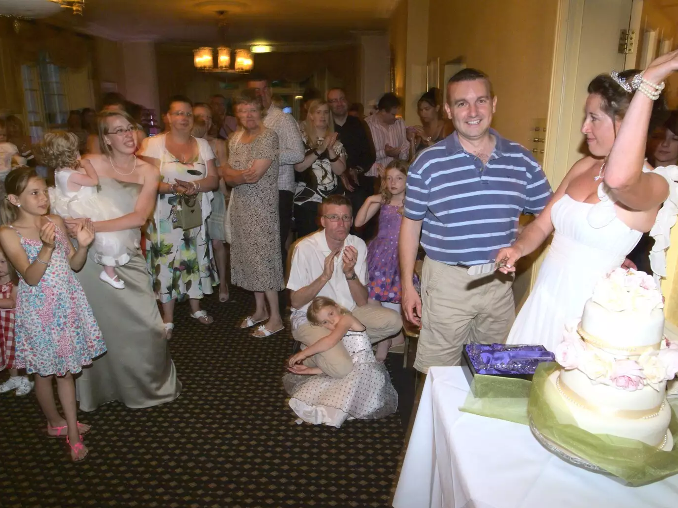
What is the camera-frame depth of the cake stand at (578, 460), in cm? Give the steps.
Opposite edges: (529, 420), (622, 483)
True span across the view ≈ 23.0 cm
Apparent span = √((622 - 529)² + (483 - 420)²) = 112 px
Focal length ≈ 530 px
Distance from the camera = focal length · true span / apparent span = 530 · 23.0 / 112 = 108.8 cm
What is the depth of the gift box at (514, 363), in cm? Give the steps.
Opposite edges: (462, 356), (554, 360)
True span across the view ≈ 24.5 cm
Apparent span = √((554 - 462)² + (360 - 356)²) = 92 px
Distance from the camera = focal length · true span / apparent span = 530 · 24.5 / 92 = 141.1 cm
